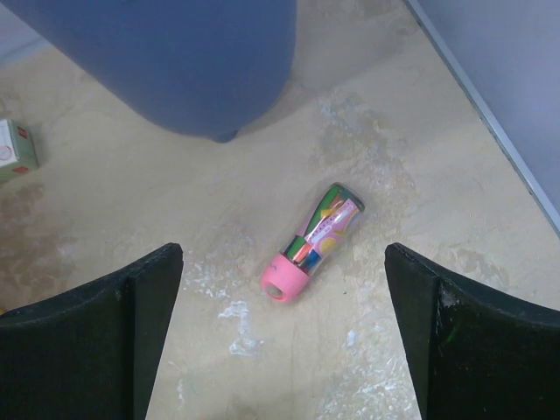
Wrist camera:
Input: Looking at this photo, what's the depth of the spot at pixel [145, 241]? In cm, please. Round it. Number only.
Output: 39
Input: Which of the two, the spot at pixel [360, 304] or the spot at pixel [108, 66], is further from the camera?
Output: spot at pixel [360, 304]
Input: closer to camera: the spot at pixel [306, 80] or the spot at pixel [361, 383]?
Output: spot at pixel [361, 383]
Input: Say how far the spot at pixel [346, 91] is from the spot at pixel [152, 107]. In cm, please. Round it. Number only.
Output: 22
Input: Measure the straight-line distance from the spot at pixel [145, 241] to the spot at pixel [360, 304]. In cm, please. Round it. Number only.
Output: 25
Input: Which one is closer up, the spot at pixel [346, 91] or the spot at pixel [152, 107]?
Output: spot at pixel [152, 107]
